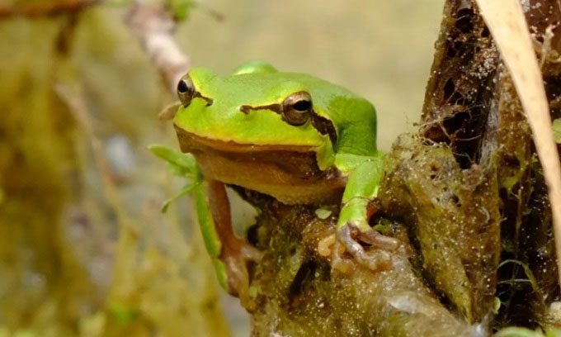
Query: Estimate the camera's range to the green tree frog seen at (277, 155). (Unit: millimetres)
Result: 86mm
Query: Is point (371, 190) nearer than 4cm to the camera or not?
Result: No
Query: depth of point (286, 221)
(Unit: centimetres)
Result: 8.9cm
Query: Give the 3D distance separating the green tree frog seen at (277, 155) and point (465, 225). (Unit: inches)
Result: 0.8in
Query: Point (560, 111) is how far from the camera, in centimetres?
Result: 7.4cm
